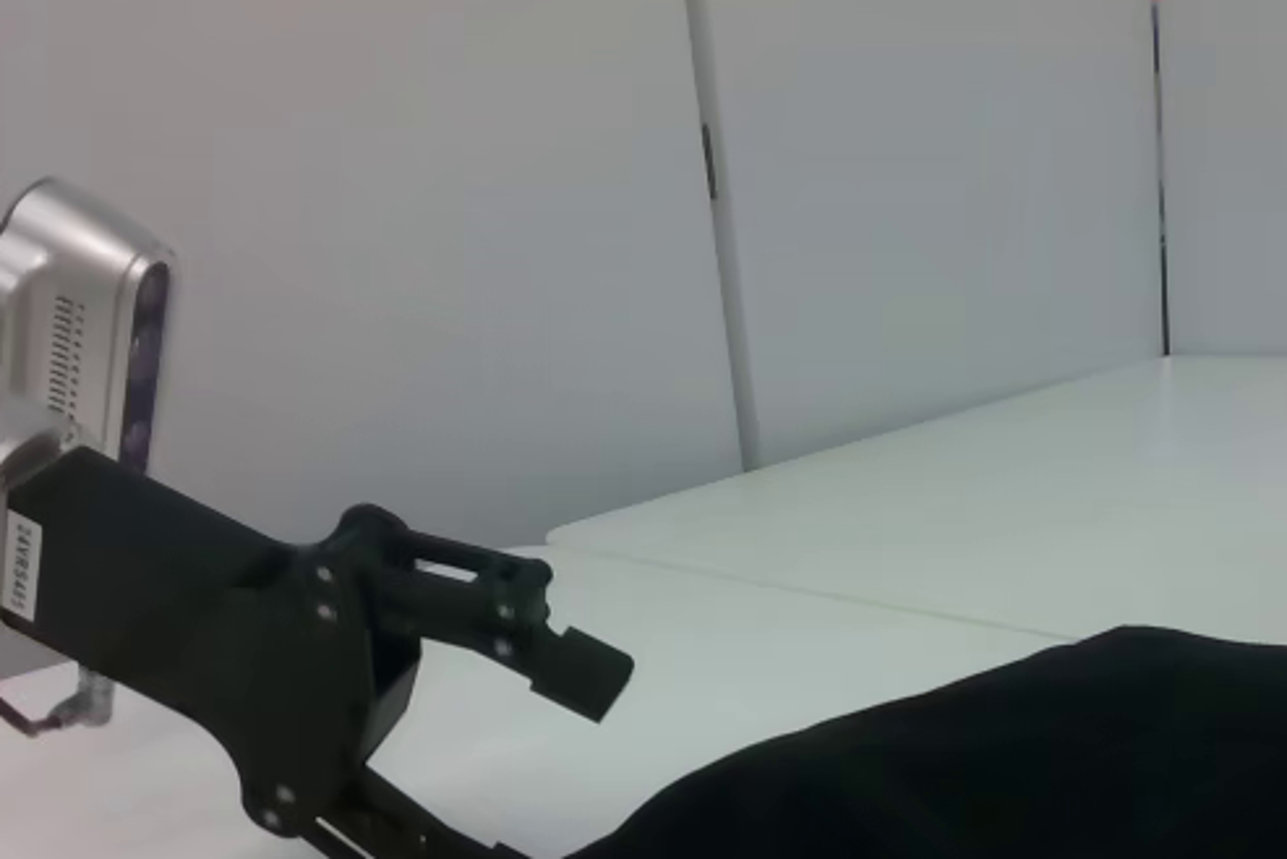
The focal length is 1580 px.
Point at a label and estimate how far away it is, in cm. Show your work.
Position in the image: (24, 536)
Edges: (19, 614), (25, 517)
Apparent span = √((25 − 19)² + (614 − 517)²) = 97 px
True span ≈ 2.4 cm
Depth = focal length × true span / apparent span = 1580 × 2.4 / 97 = 39.1 cm
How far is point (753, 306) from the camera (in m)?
1.02
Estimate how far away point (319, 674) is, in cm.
38.2
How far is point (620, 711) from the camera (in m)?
0.57
